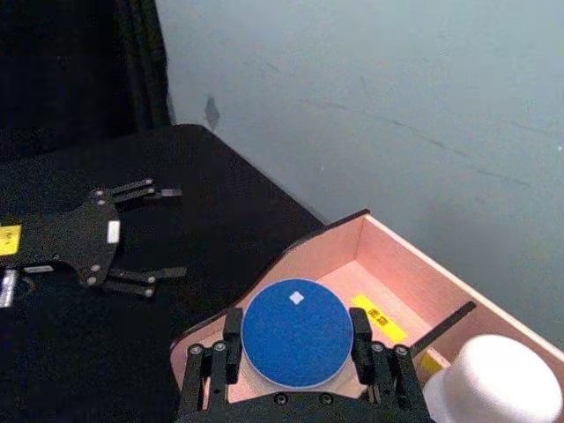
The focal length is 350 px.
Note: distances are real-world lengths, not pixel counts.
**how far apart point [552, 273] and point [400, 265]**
123 mm

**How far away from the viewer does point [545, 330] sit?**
300 mm

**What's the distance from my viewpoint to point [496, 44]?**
253 mm

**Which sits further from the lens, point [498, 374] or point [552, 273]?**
point [552, 273]

